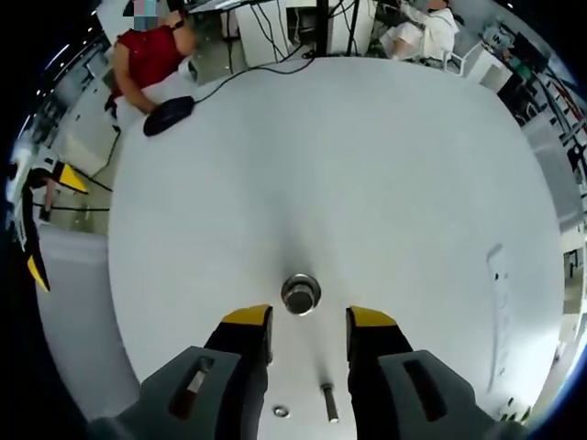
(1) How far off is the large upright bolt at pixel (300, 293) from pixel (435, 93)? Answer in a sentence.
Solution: My estimate is 45.3 cm.
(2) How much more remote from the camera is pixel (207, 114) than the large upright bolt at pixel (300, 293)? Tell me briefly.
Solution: Estimated 13.2 cm.
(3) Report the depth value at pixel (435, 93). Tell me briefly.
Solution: Looks like 26.7 cm.
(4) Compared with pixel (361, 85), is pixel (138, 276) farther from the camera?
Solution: no
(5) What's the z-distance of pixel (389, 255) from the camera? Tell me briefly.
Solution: Roughly 19.3 cm from the viewpoint.
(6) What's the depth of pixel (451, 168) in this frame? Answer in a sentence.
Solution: It's about 22.0 cm away.
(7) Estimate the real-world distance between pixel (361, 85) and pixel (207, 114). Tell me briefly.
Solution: Just about 26.4 cm.
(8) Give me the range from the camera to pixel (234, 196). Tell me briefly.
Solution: Roughly 21.4 cm from the viewpoint.
